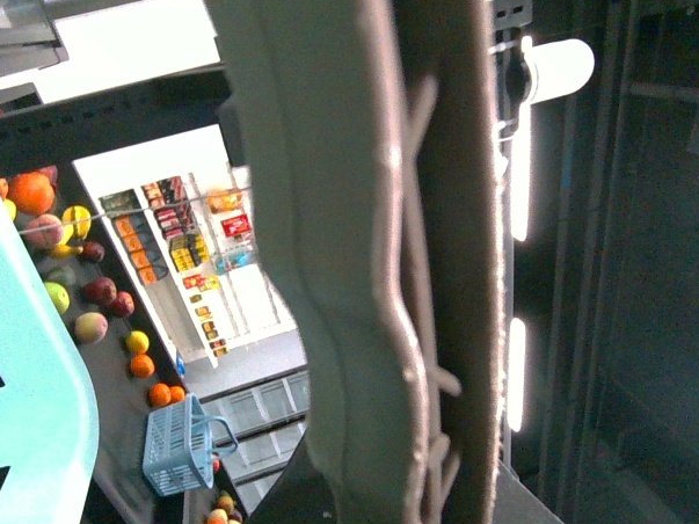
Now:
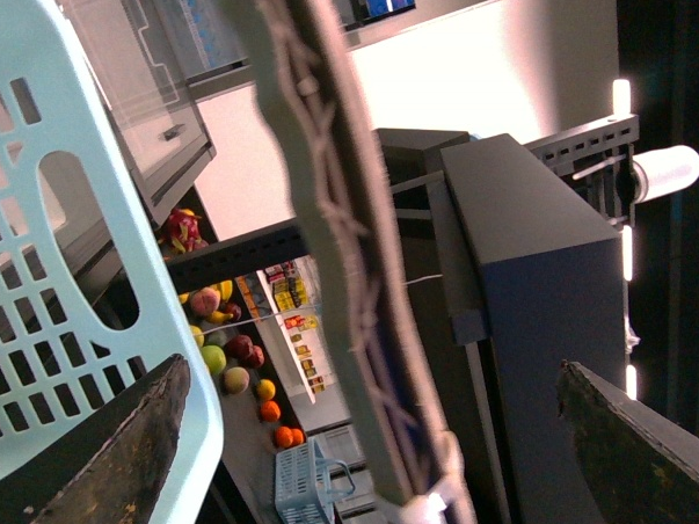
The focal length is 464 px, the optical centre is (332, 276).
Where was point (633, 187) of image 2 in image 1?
[523, 83]
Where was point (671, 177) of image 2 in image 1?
[563, 78]
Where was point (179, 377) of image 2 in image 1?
on the gripper
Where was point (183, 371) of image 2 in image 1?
on the gripper
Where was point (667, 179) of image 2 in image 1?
[558, 76]
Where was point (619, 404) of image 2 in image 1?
on the gripper
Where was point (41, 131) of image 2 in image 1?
out of view
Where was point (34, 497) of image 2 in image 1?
on the gripper
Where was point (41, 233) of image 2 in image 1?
out of view
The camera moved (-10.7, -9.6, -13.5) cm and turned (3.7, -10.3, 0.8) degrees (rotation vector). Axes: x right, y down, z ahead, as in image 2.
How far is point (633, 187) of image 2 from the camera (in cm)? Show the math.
In image 1: (523, 83)
Lens distortion: small
Corrected for the turn = (523, 83) rotated by (-3.7, 10.3, -0.8) degrees = (620, 97)
Disparity in y = 97 − 187 = -90 px
Pixels from centre = 97 − 276 = -179 px
Depth = (focal length × move down − pixels from centre × move ahead) / disparity = (464 × (-9.6) − (-179) × (-13.5)) / (-90) = (-4454.4 − 2416.5) / (-90) = -6870.9 / (-90) = 76.3 cm
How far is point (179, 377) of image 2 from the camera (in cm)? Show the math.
In image 1: it moves with the camera, so can't triangulate
Depth by eye ≈ 9.4 cm
